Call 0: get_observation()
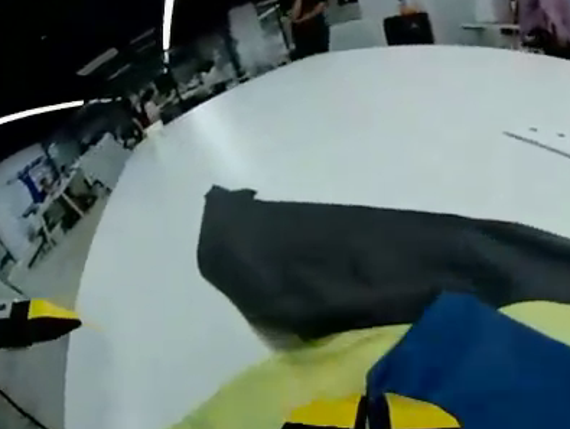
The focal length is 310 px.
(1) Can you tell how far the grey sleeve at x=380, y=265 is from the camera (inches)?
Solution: 7.4 inches
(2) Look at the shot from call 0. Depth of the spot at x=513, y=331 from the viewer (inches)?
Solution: 4.3 inches
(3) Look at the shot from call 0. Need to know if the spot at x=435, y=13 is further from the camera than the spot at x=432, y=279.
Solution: Yes
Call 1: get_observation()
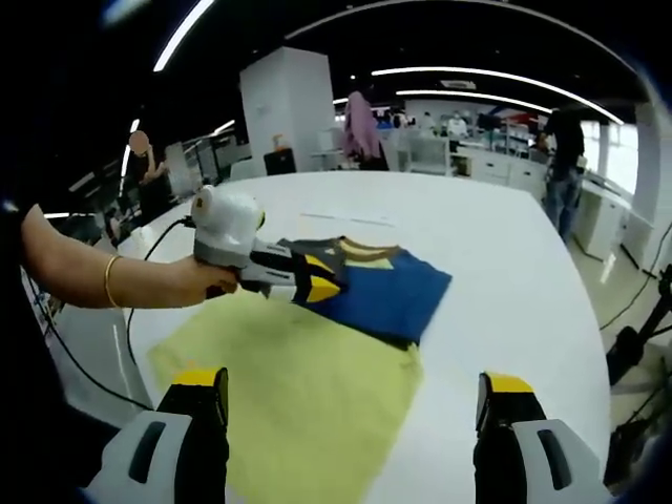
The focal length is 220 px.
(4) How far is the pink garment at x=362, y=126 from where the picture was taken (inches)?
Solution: 62.3 inches
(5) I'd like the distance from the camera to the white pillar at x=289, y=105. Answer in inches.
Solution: 89.2 inches
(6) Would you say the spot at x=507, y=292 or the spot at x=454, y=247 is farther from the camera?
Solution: The spot at x=454, y=247
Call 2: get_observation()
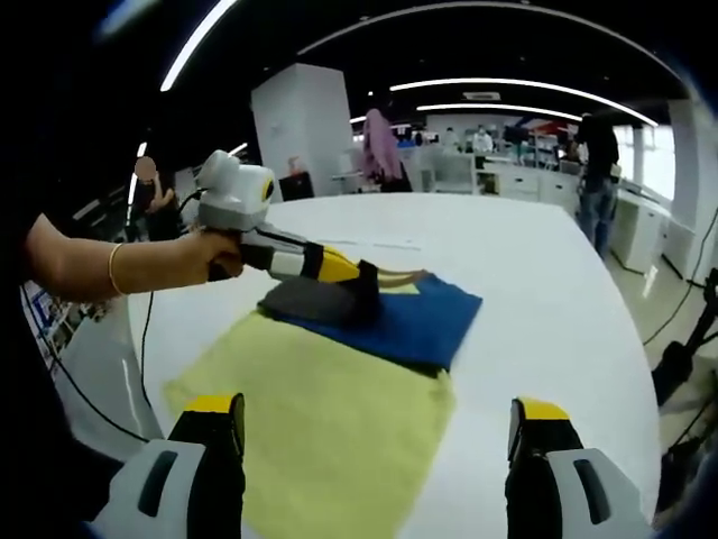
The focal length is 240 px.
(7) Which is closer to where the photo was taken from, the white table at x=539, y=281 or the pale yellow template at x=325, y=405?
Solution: The pale yellow template
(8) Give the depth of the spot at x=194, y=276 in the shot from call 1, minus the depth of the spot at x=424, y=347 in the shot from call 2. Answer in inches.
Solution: -2.8 inches
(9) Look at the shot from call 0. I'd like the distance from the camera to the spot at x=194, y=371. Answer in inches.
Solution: 7.4 inches
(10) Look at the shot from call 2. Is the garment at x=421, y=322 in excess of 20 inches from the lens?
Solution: No
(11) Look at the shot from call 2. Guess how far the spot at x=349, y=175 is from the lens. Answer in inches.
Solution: 100.9 inches
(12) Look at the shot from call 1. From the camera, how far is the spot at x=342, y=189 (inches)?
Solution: 32.4 inches
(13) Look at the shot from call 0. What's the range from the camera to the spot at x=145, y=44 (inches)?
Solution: 166.0 inches
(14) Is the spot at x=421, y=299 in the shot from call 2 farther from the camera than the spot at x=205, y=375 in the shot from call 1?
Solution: Yes
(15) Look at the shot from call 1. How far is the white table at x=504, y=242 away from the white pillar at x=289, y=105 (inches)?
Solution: 119.7 inches
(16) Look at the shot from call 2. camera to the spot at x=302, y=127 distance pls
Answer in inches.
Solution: 93.9 inches
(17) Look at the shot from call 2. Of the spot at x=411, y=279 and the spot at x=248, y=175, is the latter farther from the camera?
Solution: No
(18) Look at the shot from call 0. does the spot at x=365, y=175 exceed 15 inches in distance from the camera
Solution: No
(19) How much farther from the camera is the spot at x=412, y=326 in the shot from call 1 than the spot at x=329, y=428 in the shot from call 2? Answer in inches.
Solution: 1.9 inches
